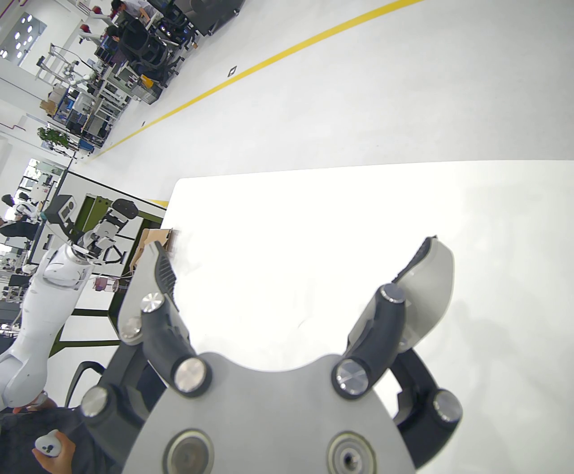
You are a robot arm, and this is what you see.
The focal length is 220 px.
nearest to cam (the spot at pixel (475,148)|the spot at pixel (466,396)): the spot at pixel (466,396)
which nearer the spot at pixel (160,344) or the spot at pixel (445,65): the spot at pixel (160,344)
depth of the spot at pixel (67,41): 379.5 cm
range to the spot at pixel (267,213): 49.9 cm
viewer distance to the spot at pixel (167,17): 310.2 cm
